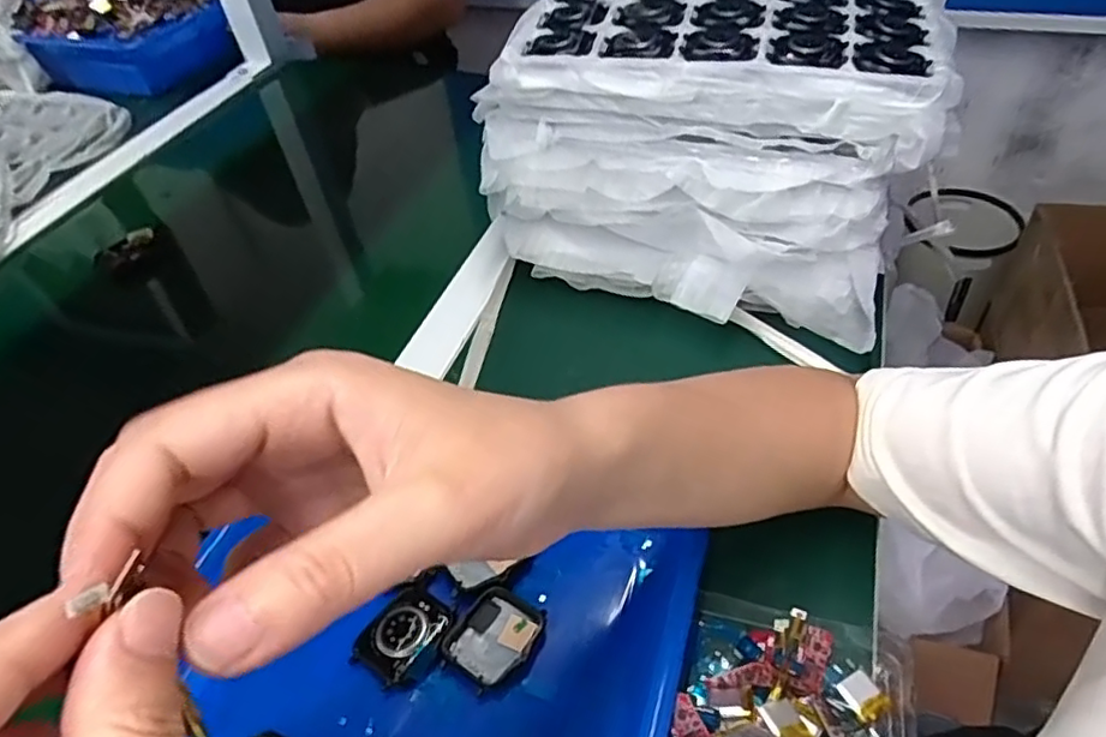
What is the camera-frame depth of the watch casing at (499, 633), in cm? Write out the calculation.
Edges: (527, 603), (467, 679)
True size across the view: about 4.7 cm
Size in the image = sqrt((527 - 467)^2 + (679 - 603)^2) = 97 px
Focal length: about 710 px
Distance from the camera = focal length * true size / size in the image = 710 * 4.7 / 97 = 34.4 cm
